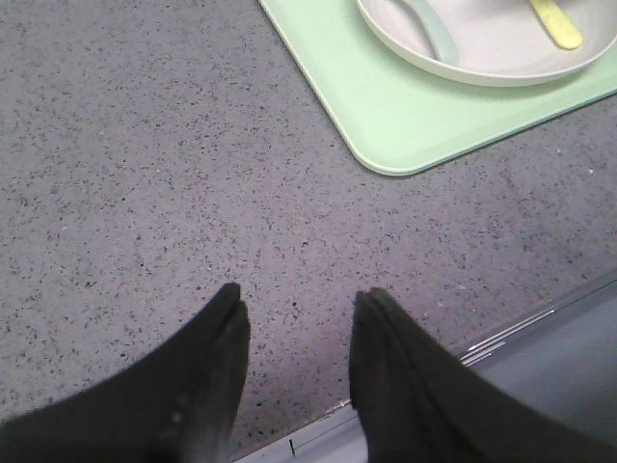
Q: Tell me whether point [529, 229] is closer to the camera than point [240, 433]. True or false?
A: False.
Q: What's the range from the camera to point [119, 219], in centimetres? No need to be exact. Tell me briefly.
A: Looks like 31 centimetres.
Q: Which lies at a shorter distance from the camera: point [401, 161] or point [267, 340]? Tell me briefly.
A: Point [267, 340], by the look of it.
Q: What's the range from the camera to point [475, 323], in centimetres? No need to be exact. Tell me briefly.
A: Around 28 centimetres.
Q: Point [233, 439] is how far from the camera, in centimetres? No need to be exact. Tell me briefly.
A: Estimated at 25 centimetres.
